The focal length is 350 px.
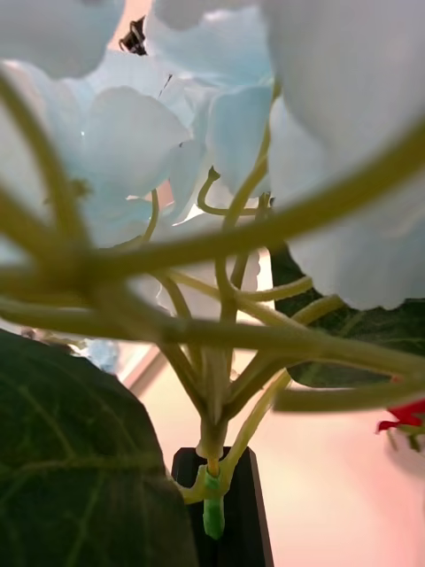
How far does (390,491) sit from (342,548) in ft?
0.220

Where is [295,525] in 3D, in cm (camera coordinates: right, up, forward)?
(8.7, -23.9, 34.1)

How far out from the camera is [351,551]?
305mm

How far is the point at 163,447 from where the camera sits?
49.3cm

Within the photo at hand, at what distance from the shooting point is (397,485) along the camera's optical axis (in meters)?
0.315

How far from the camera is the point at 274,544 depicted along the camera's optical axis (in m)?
0.341

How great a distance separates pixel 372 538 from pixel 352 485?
0.141ft

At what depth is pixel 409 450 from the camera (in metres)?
0.326

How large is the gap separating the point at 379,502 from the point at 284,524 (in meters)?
0.096

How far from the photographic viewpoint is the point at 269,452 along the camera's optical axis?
1.317ft

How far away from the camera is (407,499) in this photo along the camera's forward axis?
1.002 feet

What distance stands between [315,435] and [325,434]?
0.036 feet

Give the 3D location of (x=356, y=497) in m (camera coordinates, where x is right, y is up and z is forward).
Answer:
(0.141, -0.202, 0.327)

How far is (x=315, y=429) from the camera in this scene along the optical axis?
389 mm

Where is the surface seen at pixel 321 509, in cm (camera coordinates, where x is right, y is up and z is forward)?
(11.1, -22.0, 33.7)

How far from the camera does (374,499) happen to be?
1.046 feet
